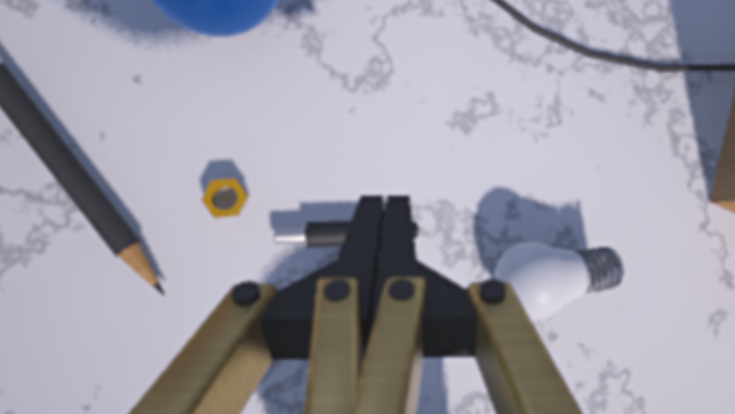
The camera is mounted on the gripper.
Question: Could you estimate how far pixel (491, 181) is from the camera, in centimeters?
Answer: 19.2 centimeters.

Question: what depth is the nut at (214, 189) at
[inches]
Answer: 6.8 inches.

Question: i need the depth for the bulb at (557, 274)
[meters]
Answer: 0.166 meters.

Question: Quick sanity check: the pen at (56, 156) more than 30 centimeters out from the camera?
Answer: No.

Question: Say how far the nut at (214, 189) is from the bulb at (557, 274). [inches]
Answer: 4.8 inches.

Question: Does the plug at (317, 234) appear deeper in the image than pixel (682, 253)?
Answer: No.

